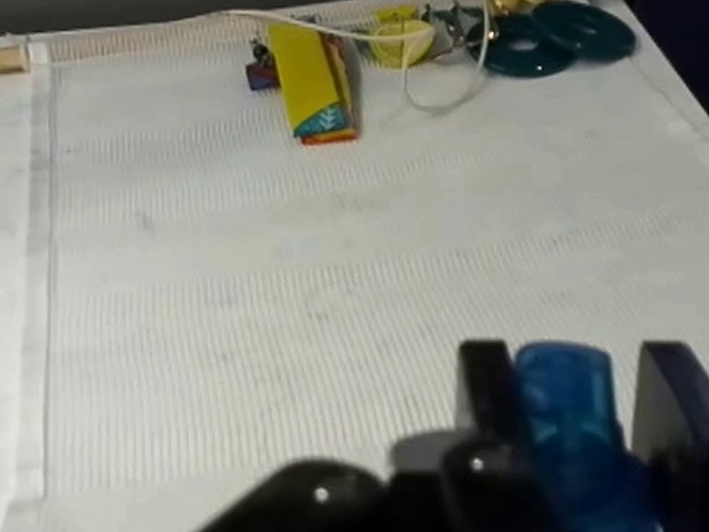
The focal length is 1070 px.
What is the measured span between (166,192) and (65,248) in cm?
5.3

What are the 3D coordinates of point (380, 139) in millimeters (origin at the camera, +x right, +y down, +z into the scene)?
(12, -58, 496)

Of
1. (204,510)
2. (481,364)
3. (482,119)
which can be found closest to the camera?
(481,364)

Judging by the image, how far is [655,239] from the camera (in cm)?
42.6

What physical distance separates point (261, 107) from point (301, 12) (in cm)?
8.5

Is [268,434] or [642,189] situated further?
[642,189]

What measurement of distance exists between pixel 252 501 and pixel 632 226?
0.34 m

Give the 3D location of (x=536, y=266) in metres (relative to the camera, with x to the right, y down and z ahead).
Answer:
(0.071, 0.000, 0.416)

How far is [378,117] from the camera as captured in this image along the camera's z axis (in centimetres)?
51.3

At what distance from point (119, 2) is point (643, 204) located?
336 mm

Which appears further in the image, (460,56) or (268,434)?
(460,56)

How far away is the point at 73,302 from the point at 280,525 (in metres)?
0.32

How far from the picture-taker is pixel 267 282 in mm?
416

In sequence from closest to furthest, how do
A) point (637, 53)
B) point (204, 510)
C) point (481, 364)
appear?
point (481, 364)
point (204, 510)
point (637, 53)

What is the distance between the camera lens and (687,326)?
1.258 feet

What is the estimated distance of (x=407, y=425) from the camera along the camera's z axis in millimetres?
351

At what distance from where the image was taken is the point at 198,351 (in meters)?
0.39

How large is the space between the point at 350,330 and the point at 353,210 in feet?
0.25

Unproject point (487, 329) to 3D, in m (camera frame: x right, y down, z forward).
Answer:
(0.048, 0.023, 0.388)

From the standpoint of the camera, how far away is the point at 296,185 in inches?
18.50

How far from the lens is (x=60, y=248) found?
1.441 ft

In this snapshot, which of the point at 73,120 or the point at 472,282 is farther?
the point at 73,120

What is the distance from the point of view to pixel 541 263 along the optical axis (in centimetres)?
41.8
